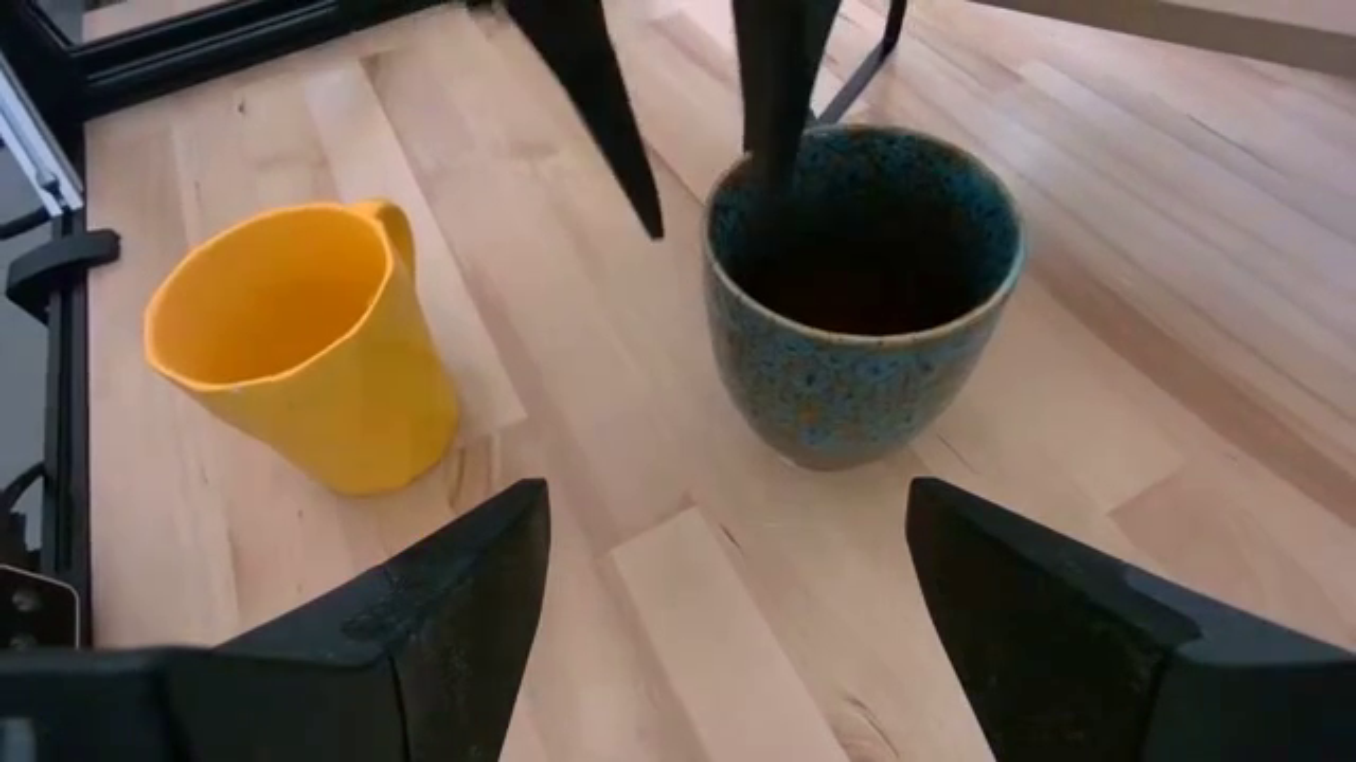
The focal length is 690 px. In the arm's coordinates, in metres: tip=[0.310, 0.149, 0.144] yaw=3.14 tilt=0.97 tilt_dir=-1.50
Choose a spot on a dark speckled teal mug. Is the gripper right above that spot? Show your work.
Dark speckled teal mug: at (863, 291)
Going straight down, the gripper lands at: (753, 699)
Error right in the image ~ 0.055 m
Error up in the image ~ 0.148 m
Image right, in the arm's axes = (cos(yaw), sin(yaw)) = (cos(3.14), sin(3.14)) = (-1.000, 0.002)
Image up, in the arm's axes = (-sin(yaw), cos(yaw)) = (-0.002, -1.000)
Move = error right * image right + error up * image up = 0.055 * (-1.000, 0.002) + 0.148 * (-0.002, -1.000) = (-0.055, -0.148) m
Target = tip + move = (0.310, 0.149) + (-0.055, -0.148) = (0.255, 0.001) m
Length of the move = sqrt((-0.055)**2 + (-0.148)**2) = 0.158 m
Lined up (within 0.02 m)? 0.158 >= 0.02, so no
